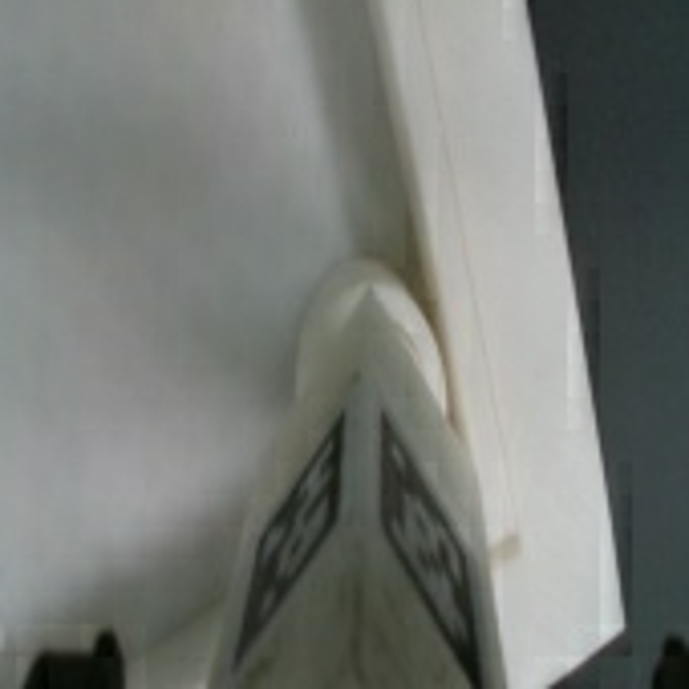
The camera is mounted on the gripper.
pixel column 30, row 99 distance from lens: 14.7 centimeters.
pixel column 74, row 638 camera depth: 16.2 centimeters.
camera depth of pixel column 492, row 532: 14.1 centimeters.
pixel column 233, row 180 camera distance: 15.3 centimeters.
